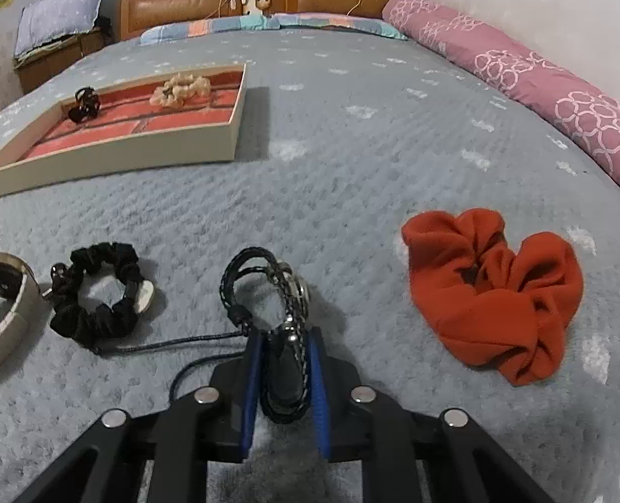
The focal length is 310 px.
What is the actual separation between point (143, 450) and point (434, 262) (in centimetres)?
14.4

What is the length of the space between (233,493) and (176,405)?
0.053 meters

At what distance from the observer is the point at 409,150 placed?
27.1 cm

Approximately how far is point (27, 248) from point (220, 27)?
1.405 meters

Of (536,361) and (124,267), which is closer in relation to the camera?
(536,361)

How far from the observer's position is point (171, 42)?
97.4 cm

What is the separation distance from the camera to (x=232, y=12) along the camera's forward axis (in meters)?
1.311

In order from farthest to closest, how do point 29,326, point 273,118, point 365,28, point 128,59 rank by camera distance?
point 365,28 → point 128,59 → point 273,118 → point 29,326

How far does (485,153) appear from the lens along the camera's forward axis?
0.291 metres

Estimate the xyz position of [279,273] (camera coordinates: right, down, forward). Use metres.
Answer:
(-0.014, 0.010, 0.139)

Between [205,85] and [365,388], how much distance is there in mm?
413

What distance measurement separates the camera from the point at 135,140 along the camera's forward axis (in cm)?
21.5

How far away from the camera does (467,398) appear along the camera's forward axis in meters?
0.113

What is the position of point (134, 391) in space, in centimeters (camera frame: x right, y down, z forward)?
(-7.7, 6.3, 11.0)

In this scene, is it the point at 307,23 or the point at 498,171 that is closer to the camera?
the point at 498,171

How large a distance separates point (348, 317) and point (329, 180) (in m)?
0.118

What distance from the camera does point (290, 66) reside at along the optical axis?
527mm

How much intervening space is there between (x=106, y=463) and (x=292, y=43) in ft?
3.406

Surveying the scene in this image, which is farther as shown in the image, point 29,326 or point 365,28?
point 365,28

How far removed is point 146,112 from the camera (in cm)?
33.1

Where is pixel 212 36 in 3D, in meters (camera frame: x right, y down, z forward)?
(-0.385, -0.909, 1.006)

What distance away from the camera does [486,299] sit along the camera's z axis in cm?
11.5

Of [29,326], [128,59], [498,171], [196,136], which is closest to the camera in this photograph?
[29,326]
